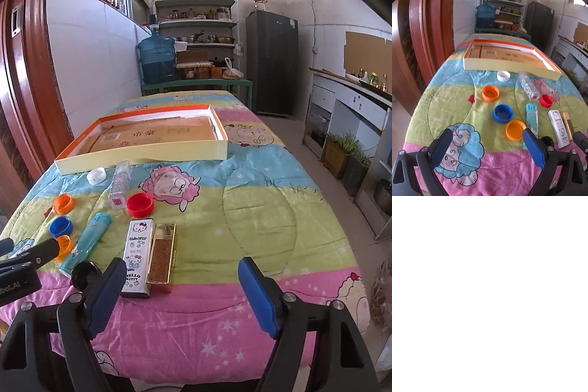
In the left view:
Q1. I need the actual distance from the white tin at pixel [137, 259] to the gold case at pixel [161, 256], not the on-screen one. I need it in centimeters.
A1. I'd say 2.3 cm.

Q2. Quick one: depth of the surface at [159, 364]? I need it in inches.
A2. Depth: 3.4 in.

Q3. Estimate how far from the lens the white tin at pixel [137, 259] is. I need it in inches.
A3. It's about 5.7 in away.

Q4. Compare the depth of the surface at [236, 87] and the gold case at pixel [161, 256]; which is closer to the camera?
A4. The gold case at pixel [161, 256] is closer.

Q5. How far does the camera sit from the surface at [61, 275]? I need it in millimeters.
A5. The depth is 137 mm.

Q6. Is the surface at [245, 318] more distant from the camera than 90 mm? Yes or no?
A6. yes

